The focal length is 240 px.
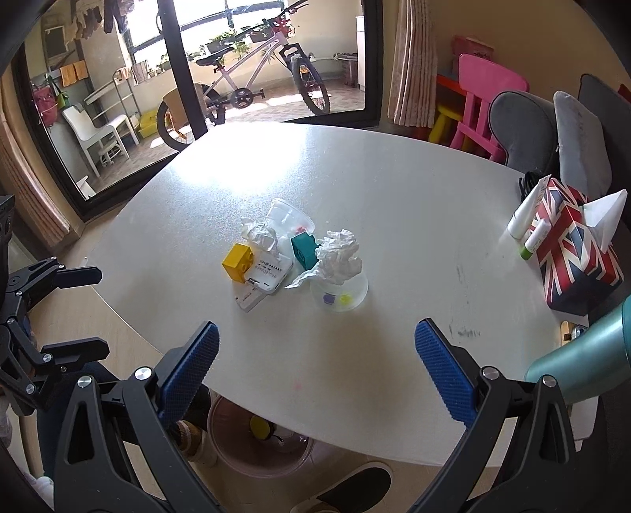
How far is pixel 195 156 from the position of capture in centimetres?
49.1

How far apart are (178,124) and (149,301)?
5.121 feet

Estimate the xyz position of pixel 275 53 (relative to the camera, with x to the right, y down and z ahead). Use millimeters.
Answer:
(-272, -1359, 1195)

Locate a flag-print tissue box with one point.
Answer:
(572, 252)

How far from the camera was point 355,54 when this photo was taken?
183.8cm

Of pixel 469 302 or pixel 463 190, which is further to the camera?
pixel 463 190

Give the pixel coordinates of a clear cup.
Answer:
(290, 219)

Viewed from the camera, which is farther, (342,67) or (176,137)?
(342,67)

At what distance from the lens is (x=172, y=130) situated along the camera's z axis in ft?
4.455

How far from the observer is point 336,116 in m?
1.355

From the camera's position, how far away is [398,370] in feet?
0.648

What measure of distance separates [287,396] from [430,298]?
17.5 cm

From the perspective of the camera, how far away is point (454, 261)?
0.860 ft

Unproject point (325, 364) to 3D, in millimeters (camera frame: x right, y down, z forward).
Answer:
(9, 101, 209)

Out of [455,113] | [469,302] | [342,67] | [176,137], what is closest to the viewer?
[469,302]

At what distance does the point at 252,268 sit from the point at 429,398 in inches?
8.85

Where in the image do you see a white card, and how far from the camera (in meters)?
(267,273), 0.254 meters

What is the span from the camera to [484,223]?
29.5cm

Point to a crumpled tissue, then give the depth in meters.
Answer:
(340,256), 0.211 meters

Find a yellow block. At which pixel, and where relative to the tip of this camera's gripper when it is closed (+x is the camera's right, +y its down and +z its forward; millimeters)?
[237, 263], offset (-84, -29, 120)

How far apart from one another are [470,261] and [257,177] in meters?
0.356

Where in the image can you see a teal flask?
(584, 367)

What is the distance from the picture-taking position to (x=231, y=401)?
7.53 inches
